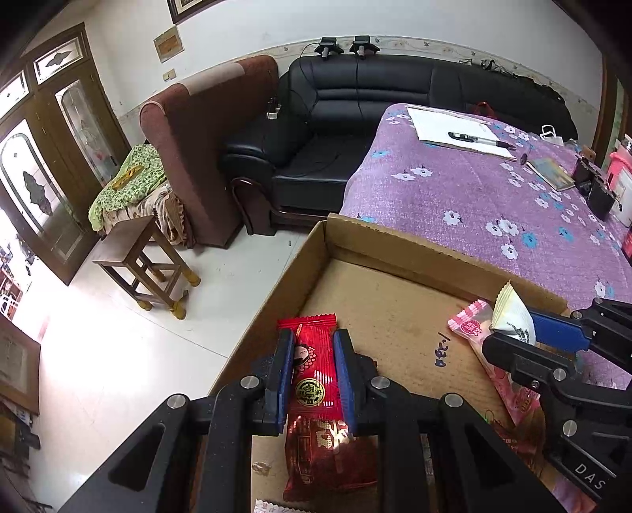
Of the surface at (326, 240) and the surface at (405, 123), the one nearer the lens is the surface at (326, 240).
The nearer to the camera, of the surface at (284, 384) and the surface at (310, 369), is the surface at (284, 384).
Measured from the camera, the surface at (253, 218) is 1278 mm away.
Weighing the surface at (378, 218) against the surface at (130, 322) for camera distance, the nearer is the surface at (378, 218).
